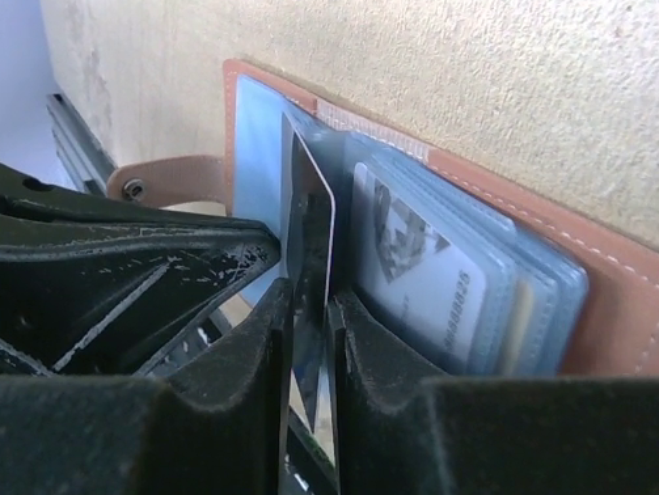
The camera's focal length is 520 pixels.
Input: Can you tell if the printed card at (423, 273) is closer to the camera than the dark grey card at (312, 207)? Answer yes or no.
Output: yes
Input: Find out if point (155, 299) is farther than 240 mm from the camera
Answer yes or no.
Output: no
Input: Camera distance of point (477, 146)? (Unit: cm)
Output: approx. 10.6 cm
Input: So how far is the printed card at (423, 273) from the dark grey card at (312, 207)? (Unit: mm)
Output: approx. 43 mm
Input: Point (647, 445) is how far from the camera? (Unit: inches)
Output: approx. 1.3 in
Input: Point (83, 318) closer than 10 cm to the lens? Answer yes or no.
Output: no
